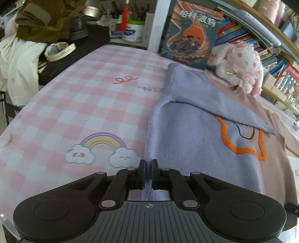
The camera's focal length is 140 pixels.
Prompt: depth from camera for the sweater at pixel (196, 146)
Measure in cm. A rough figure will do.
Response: ~19 centimeters.

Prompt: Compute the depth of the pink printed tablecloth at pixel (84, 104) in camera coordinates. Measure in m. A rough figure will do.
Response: ~0.22 meters.

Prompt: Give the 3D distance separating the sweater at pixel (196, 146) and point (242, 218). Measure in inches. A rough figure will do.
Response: ~6 inches.

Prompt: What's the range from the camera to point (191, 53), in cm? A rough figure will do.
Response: ~40 centimeters.

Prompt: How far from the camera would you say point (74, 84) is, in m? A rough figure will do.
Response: ~0.26 meters.

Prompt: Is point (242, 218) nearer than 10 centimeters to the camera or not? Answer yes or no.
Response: Yes.

